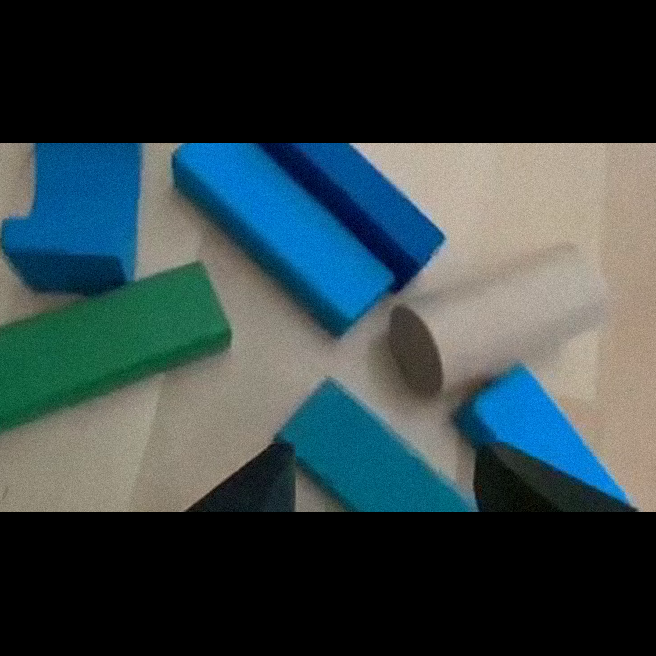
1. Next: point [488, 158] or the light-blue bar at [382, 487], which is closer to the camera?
The light-blue bar at [382, 487]
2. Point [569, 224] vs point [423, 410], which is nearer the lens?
Point [423, 410]
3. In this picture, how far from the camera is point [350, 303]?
Approx. 17.6 centimeters
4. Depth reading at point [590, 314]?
Approx. 18.2 centimeters
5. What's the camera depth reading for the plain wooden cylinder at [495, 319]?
Approx. 17.0 centimeters
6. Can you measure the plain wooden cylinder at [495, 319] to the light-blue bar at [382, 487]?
Approx. 5.9 centimeters
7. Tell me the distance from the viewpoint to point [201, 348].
Approx. 16.7 centimeters
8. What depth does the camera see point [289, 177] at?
Approx. 18.6 centimeters
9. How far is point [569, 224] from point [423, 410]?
Approx. 9.4 centimeters
